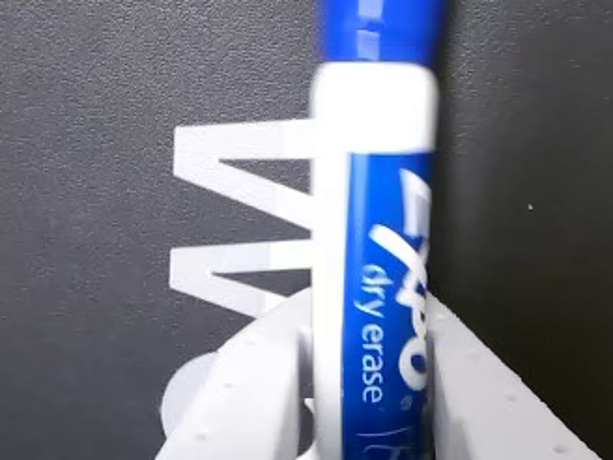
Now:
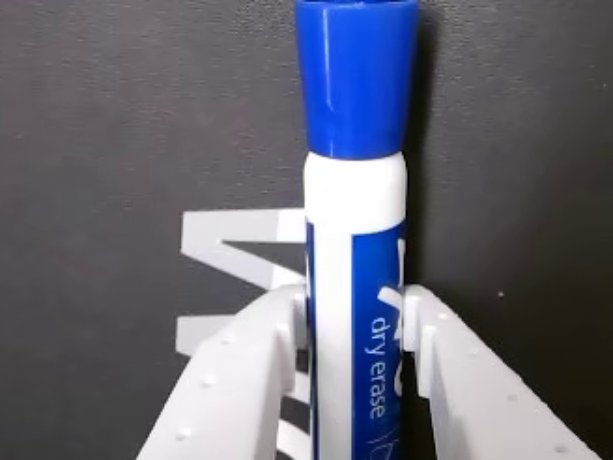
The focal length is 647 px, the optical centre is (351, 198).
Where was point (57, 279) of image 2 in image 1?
[30, 210]
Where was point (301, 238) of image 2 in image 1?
[309, 153]
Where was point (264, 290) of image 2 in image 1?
[267, 214]
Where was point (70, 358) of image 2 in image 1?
[48, 299]
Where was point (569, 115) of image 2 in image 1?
out of view
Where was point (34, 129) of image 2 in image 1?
out of view
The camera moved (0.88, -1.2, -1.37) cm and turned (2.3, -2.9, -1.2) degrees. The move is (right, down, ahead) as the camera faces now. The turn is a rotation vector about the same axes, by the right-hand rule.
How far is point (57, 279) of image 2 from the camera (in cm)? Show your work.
In image 1: (30, 210)
Lens distortion: small
Without the rotation = (30, 210) rotated by (-2.3, 2.9, 1.2) degrees = (69, 229)
Parallax in y = 229 - 279 = -50 px
Pixels from centre = 229 - 198 = 31 px
Depth = (focal length * move down - pixels from centre * move ahead) / parallax = (647 * (-1.2) - 31 * (-1.37)) / (-50) = (-776.4 - (-42.47)) / (-50) = -733.93 / (-50) = 14.7 cm
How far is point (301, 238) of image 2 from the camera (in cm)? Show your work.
In image 1: (309, 153)
Lens distortion: small
Without the rotation = (309, 153) rotated by (-2.3, 2.9, 1.2) degrees = (343, 179)
Parallax in y = 179 - 238 = -59 px
Pixels from centre = 179 - 198 = -19 px
Depth = (focal length * move down - pixels from centre * move ahead) / parallax = (647 * (-1.2) - (-19) * (-1.37)) / (-59) = (-776.4 - 26.03) / (-59) = -802.43 / (-59) = 13.6 cm
